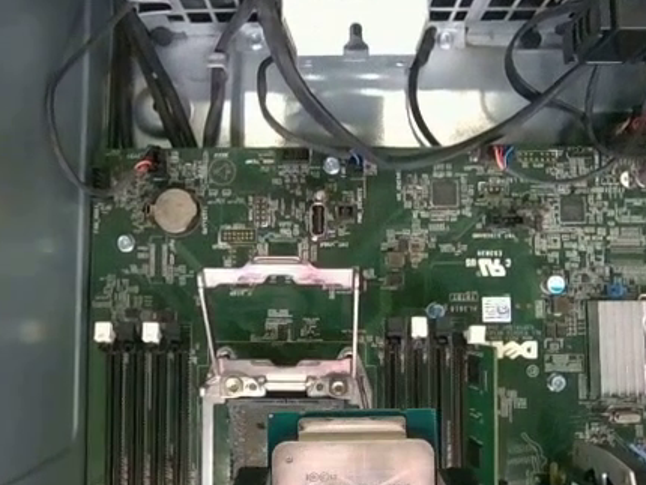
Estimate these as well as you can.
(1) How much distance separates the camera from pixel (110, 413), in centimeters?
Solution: 26.2
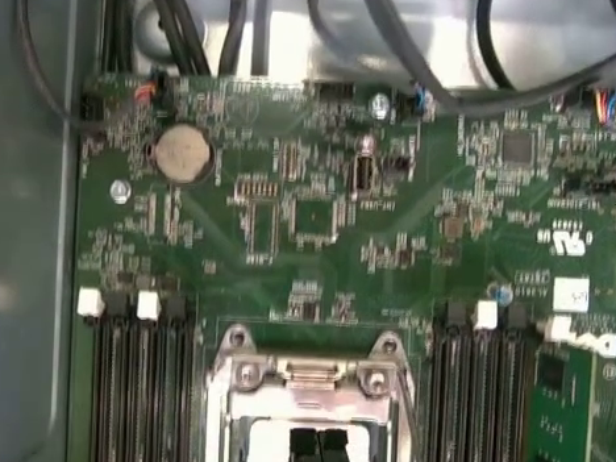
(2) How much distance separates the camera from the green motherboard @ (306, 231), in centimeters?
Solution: 19.3
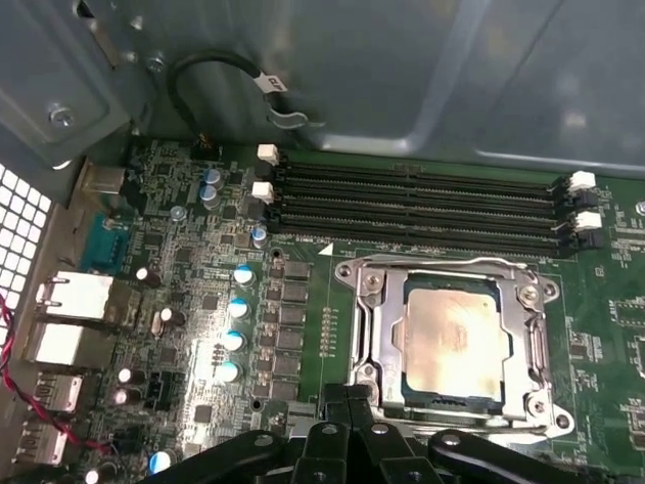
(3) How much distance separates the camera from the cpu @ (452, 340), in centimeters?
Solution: 16.9
